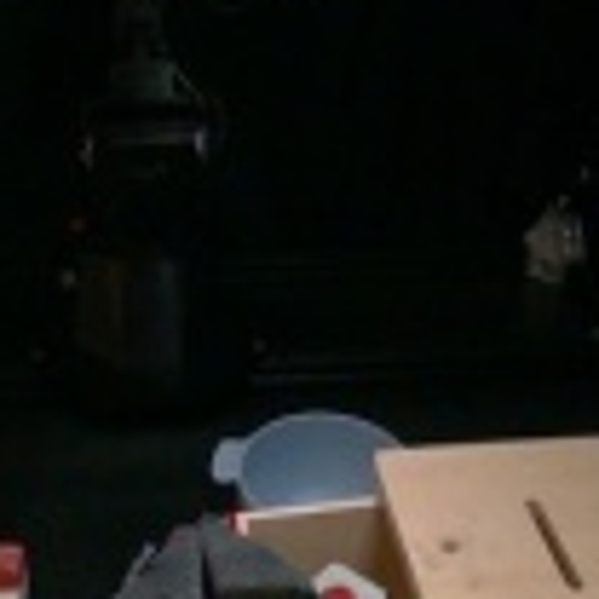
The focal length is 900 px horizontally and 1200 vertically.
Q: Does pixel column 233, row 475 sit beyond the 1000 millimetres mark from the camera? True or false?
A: false
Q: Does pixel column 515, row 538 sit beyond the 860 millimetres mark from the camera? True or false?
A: false
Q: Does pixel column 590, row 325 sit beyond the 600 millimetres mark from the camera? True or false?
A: true
